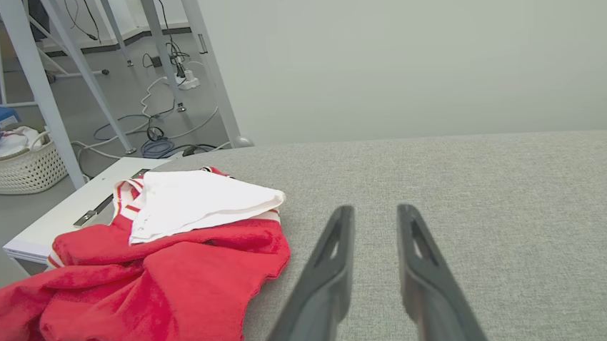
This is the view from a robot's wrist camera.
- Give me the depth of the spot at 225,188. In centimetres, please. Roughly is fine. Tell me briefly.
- The spot at 225,188 has a depth from the camera of 31 cm.
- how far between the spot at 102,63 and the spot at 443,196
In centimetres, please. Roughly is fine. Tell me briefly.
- The straight-line distance between the spot at 102,63 and the spot at 443,196 is 276 cm.
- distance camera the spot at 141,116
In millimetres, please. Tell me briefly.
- The camera is separated from the spot at 141,116 by 1673 mm.
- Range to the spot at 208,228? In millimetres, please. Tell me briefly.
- Relative to the camera, the spot at 208,228 sits at a depth of 290 mm.
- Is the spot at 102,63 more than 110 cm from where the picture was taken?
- yes
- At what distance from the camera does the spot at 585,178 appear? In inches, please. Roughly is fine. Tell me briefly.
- The spot at 585,178 appears at a camera distance of 12 in.
